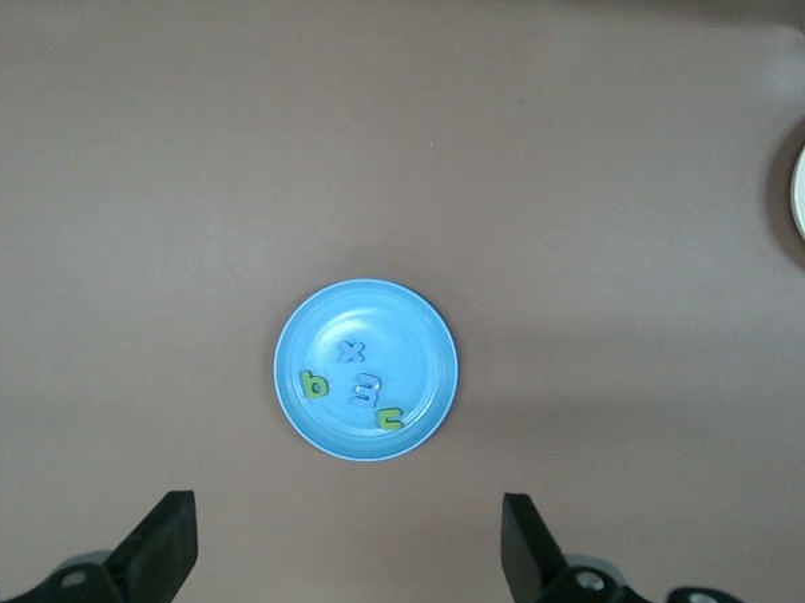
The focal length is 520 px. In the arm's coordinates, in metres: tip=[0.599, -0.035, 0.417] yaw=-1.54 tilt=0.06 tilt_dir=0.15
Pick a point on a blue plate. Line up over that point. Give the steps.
Blue plate: at (367, 354)
Going straight down, the gripper lands at: (376, 372)
Error right in the image ≈ -0.010 m
Error up in the image ≈ 0.020 m
Image right, in the arm's axes = (cos(yaw), sin(yaw)) = (cos(-1.54), sin(-1.54)) = (0.031, -1.000)
Image up, in the arm's axes = (-sin(yaw), cos(yaw)) = (1.000, 0.031)
Move = error right × image right + error up × image up = -0.010 × (0.031, -1.000) + 0.020 × (1.000, 0.031) = (0.020, 0.011) m
New position = tip + move = (0.599, -0.035) + (0.020, 0.011) = (0.619, -0.024) m
Length of the move = √(0.020² + 0.011²) = 0.023 m
Lined up already (within 0.02 m)? 0.023 ≥ 0.02, so no
